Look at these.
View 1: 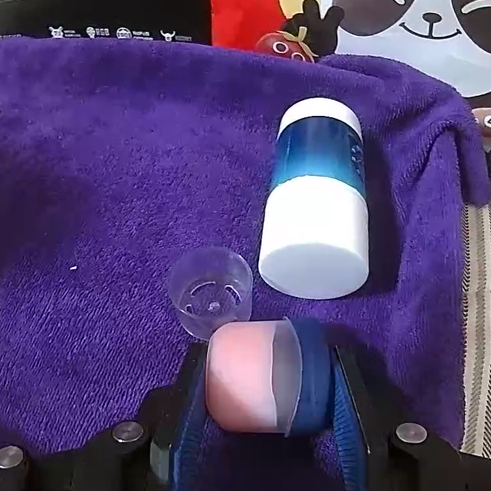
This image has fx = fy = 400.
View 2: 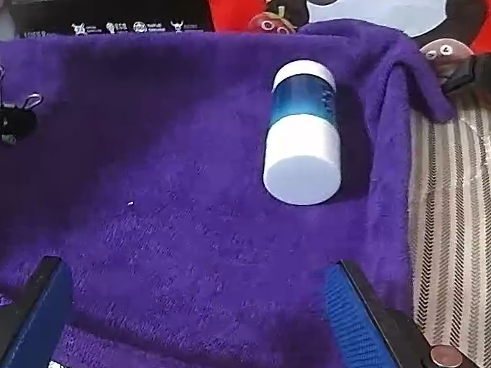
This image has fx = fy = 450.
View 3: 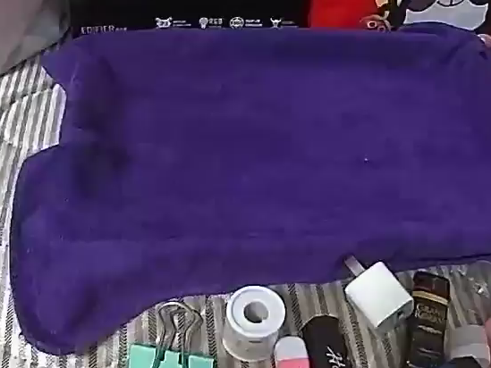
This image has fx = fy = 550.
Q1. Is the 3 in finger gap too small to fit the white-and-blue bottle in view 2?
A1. no

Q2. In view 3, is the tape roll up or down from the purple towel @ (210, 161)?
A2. down

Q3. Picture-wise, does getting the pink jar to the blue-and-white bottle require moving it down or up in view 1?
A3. up

